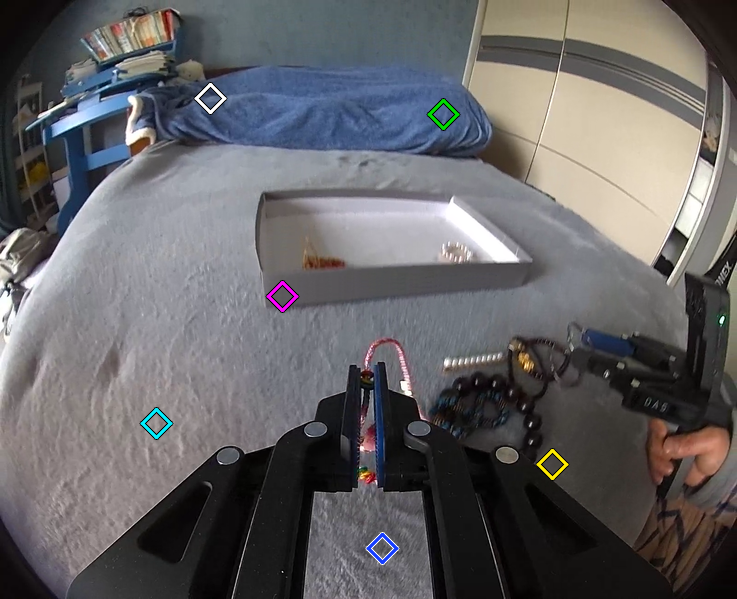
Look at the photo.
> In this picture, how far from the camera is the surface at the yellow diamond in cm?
14.3 cm
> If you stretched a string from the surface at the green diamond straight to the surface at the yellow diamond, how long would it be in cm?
111.1 cm
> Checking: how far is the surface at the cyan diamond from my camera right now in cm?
12.9 cm
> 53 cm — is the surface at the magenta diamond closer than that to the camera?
yep
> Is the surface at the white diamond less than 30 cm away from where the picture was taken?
nope
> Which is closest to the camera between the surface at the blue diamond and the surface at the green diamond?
the surface at the blue diamond
